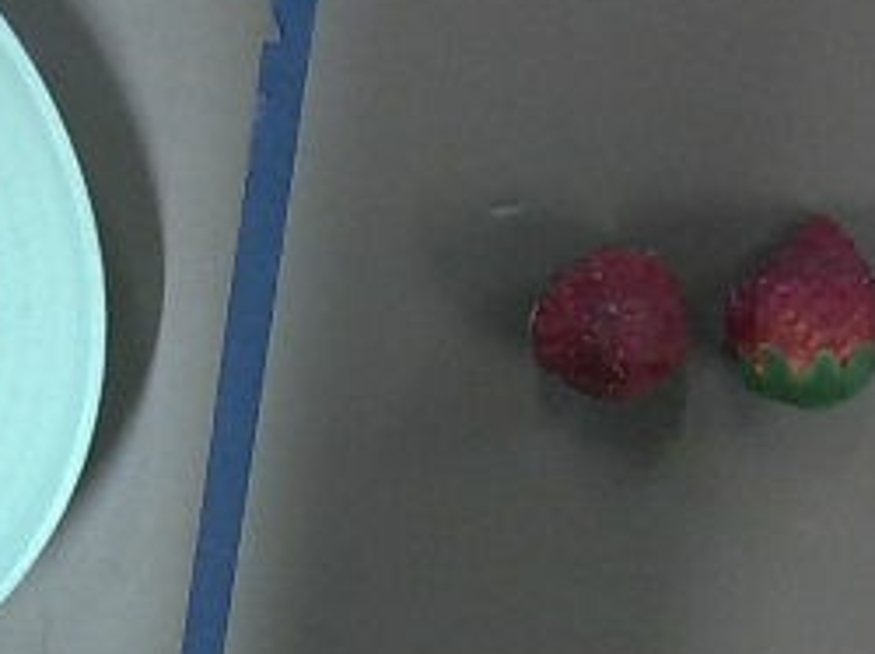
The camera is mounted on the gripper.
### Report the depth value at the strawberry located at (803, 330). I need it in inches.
12.7 in

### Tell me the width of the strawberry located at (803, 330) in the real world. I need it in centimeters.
3.2 cm

